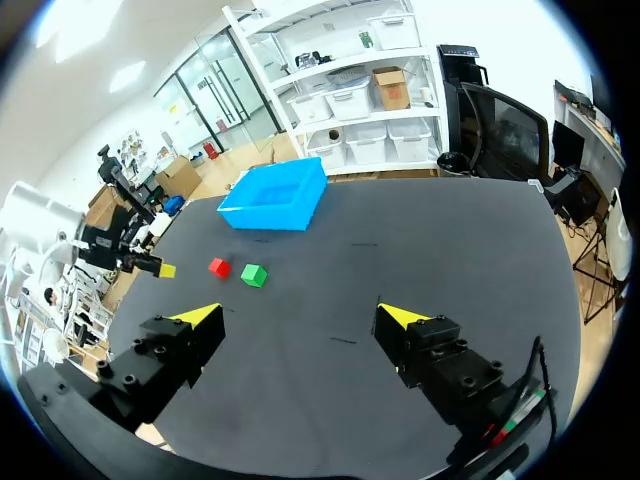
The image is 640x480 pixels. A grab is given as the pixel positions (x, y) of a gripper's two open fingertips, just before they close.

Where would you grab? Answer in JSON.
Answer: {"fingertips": [[213, 279], [230, 259]]}

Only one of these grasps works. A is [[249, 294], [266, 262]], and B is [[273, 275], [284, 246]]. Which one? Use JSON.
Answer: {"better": "A", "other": "misses"}

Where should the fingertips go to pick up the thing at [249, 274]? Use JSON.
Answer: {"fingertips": [[249, 293], [262, 263]]}

